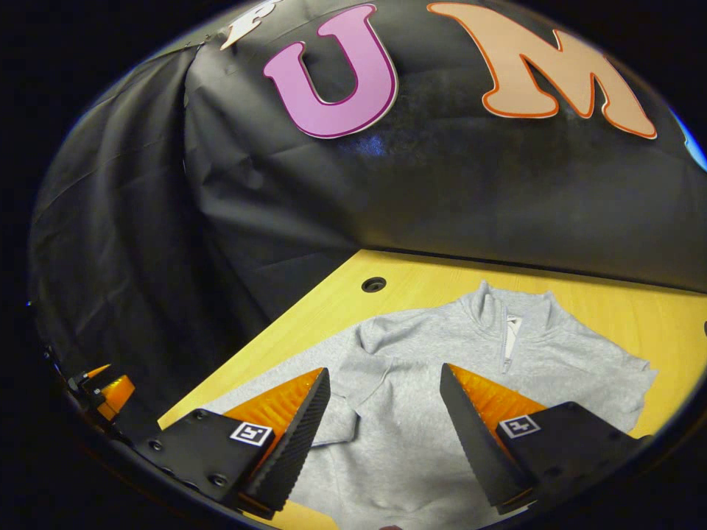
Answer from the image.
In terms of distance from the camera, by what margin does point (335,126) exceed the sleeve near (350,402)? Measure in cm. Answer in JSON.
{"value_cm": 13.0}
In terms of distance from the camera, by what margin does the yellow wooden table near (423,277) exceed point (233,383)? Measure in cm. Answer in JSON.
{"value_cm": 15.9}
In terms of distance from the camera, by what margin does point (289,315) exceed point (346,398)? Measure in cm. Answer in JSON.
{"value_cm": 23.1}
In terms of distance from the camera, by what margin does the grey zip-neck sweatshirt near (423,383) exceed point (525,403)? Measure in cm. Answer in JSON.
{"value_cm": 18.2}
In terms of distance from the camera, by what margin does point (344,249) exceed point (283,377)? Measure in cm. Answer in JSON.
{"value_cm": 30.7}
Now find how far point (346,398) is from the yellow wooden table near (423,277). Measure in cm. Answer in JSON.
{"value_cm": 32.2}
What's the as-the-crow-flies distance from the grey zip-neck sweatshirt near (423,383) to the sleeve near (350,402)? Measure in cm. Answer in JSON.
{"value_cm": 9.6}
